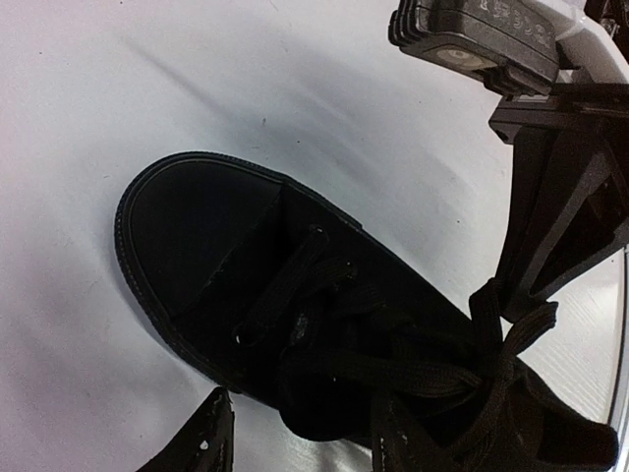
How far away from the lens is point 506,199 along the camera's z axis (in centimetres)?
23.2

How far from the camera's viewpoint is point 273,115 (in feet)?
0.649

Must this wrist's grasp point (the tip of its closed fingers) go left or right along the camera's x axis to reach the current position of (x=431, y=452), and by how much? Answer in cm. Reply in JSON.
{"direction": "right", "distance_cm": 2.7}

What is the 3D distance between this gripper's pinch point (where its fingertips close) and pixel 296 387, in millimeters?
5

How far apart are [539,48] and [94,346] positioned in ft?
0.654

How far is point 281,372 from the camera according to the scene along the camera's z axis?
0.098 metres

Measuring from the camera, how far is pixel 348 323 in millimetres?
105

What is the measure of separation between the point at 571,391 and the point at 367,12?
0.393 m

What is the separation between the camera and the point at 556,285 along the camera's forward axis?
0.117 metres

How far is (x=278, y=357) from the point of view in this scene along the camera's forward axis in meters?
0.103

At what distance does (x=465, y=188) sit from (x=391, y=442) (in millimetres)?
196

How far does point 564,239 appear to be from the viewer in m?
0.122

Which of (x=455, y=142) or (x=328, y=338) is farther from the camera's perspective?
(x=455, y=142)

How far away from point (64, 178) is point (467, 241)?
9.54 inches

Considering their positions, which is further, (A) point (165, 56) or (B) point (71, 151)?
(A) point (165, 56)

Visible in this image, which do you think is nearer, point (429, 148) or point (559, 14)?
point (559, 14)

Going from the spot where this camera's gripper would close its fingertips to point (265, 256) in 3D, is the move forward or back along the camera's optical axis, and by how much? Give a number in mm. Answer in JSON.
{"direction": "forward", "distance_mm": 18}

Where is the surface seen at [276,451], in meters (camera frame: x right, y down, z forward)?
(-0.013, 0.096, 0.123)

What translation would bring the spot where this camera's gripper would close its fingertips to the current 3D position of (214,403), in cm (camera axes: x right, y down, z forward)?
(-2.5, -0.5, -1.5)

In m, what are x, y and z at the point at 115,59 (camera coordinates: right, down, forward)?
(-0.131, -0.117, 0.185)

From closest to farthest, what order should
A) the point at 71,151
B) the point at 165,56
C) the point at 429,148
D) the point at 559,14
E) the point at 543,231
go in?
the point at 559,14, the point at 543,231, the point at 71,151, the point at 165,56, the point at 429,148

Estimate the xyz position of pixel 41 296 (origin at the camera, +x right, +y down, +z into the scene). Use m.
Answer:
(-0.122, 0.031, 0.120)

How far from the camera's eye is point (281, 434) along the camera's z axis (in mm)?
127

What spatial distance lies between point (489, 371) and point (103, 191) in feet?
0.600

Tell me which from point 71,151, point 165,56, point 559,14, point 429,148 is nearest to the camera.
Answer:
point 559,14

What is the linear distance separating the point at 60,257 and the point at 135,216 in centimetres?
6.3

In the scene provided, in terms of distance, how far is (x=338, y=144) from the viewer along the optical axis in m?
0.202
